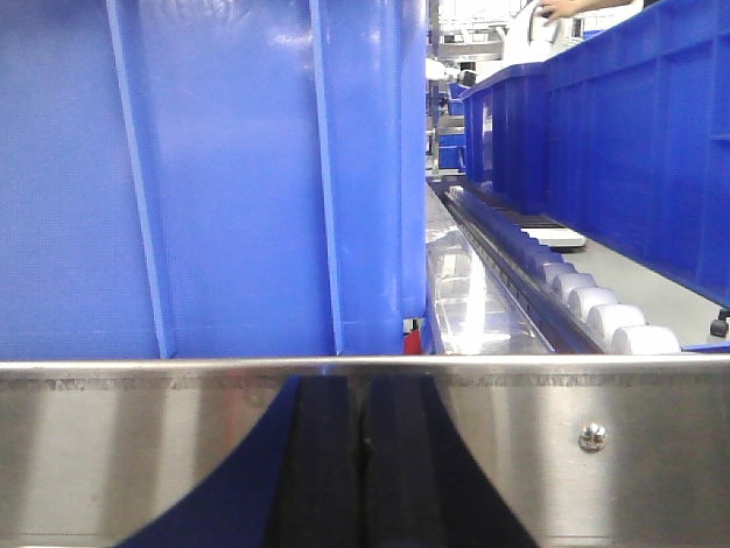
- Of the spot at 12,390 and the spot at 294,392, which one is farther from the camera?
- The spot at 12,390.
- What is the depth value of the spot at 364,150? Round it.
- 0.21 metres.
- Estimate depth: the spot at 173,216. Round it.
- 0.22 metres.
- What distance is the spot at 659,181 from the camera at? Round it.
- 0.35 metres.
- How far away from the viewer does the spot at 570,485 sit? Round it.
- 0.21 metres.
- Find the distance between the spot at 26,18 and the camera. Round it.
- 0.20 metres.
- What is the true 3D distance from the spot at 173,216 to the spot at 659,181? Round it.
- 0.28 metres.
